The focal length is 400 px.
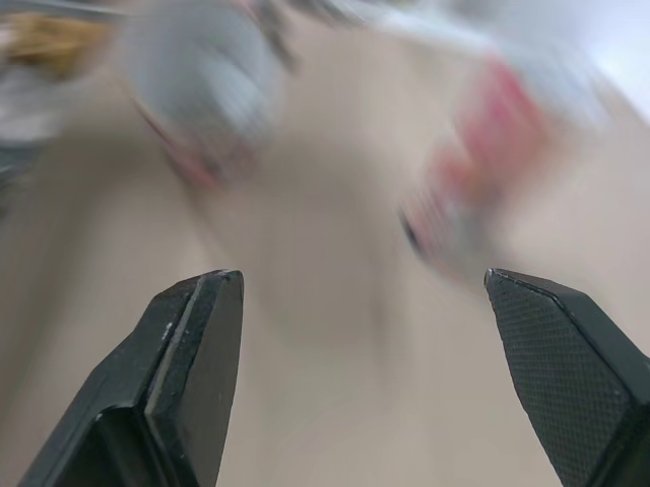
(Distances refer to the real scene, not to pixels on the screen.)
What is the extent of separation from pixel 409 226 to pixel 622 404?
25.3cm

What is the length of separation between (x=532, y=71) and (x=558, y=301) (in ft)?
0.609

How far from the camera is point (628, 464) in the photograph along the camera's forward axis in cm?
6.0

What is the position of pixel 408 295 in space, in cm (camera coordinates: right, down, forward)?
(5.5, 3.3, 26.4)

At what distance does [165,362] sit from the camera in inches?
2.43

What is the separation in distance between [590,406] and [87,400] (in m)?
0.079

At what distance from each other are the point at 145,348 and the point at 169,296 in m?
0.014

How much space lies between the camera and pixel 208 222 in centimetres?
26.3

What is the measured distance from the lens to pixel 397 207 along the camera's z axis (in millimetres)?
318

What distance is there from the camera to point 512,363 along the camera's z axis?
0.092m

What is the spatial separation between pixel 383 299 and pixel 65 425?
0.215 m

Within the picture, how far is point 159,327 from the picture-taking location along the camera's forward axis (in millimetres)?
67

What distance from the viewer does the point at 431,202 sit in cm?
29.4

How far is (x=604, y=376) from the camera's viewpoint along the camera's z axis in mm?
62

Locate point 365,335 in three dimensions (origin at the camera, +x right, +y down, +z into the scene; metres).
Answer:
(0.023, 0.053, 0.235)

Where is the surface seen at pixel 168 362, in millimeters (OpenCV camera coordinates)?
(-25, 18, 62)

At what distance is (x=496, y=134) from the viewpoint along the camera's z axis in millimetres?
242
